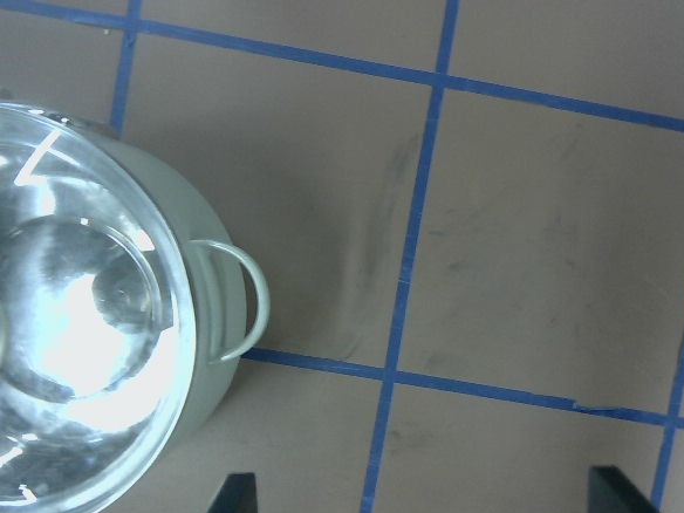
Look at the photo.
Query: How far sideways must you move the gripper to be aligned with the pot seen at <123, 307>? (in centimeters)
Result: That's 19.4 cm to the left.
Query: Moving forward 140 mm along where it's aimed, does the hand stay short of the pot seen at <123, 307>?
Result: yes
